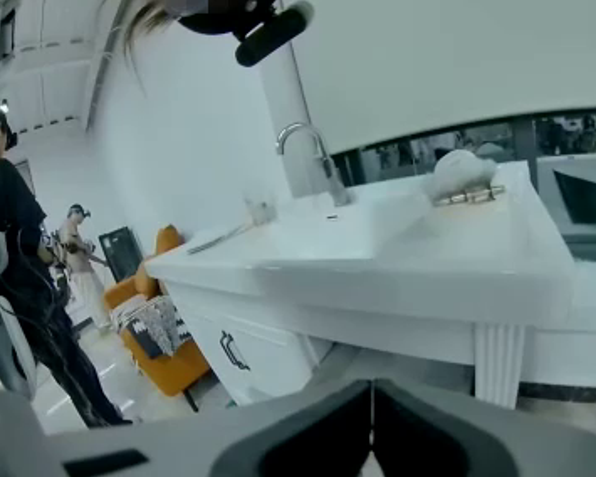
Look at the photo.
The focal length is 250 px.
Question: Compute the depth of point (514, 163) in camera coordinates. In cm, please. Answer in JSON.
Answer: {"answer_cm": 42.9}

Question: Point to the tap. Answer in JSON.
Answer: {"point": [333, 178]}

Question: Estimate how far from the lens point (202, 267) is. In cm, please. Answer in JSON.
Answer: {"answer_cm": 46.8}

